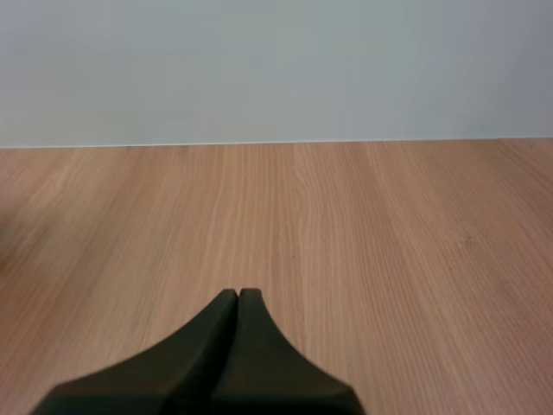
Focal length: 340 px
- what is distance of pixel (469, 91) to the camera
Answer in mm.
- 361 mm
- Any idea how far pixel (469, 91) is from pixel (259, 268) (mm)?
- 300 mm
- Is it pixel (318, 303) or pixel (344, 119) that's farther from the camera?
- pixel (344, 119)
- In this image, which is closer: pixel (374, 154) or pixel (259, 268)?
- pixel (259, 268)
- Now find how far pixel (428, 95) is from pixel (318, 303). Answer in mm.
- 267 mm
